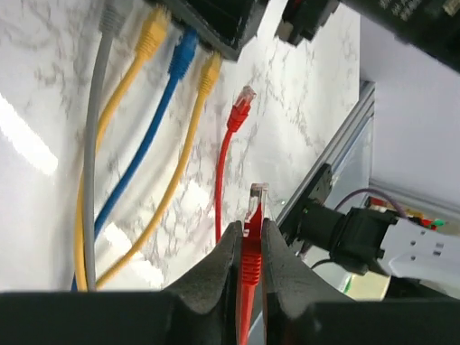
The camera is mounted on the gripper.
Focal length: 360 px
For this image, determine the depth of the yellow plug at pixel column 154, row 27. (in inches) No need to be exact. 9 inches.
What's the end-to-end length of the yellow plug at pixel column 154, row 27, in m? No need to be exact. 0.03 meters.
